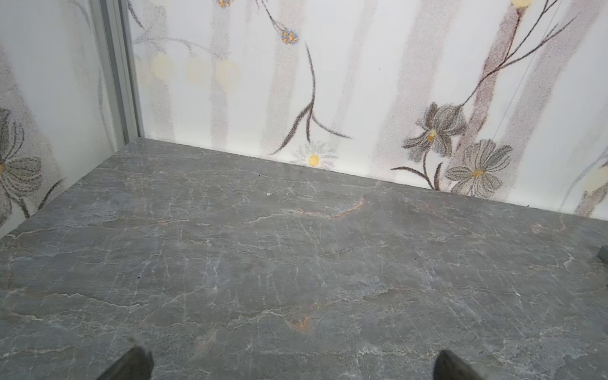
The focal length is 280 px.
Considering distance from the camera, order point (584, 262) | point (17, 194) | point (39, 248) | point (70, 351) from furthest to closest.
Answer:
1. point (584, 262)
2. point (17, 194)
3. point (39, 248)
4. point (70, 351)

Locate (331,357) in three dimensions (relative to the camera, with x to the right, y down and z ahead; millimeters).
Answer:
(20, 117, 208)

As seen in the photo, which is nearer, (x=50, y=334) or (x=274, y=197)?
(x=50, y=334)

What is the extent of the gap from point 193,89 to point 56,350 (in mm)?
362

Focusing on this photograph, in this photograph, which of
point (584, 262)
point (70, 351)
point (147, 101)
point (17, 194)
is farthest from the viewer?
point (147, 101)

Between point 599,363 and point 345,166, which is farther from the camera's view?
point 345,166

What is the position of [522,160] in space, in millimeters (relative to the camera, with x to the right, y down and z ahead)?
(347, -43, 470)

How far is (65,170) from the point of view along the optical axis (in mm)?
342

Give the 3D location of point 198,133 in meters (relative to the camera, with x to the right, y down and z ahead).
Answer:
(-0.178, -0.088, 0.467)

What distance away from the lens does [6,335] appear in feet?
0.573

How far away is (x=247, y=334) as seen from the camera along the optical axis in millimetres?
209

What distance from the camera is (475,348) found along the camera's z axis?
239 mm

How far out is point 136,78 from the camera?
432 millimetres

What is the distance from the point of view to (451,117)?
445 millimetres

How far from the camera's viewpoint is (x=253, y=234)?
0.978 feet

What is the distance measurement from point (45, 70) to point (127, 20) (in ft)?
0.473

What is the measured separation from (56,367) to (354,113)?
1.392 ft

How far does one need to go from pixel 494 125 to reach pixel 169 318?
0.492 metres

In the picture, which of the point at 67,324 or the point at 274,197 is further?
the point at 274,197

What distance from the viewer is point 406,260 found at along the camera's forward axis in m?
0.312

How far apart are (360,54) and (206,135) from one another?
268mm

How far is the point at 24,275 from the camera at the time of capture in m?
0.211

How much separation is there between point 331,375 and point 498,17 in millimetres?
447
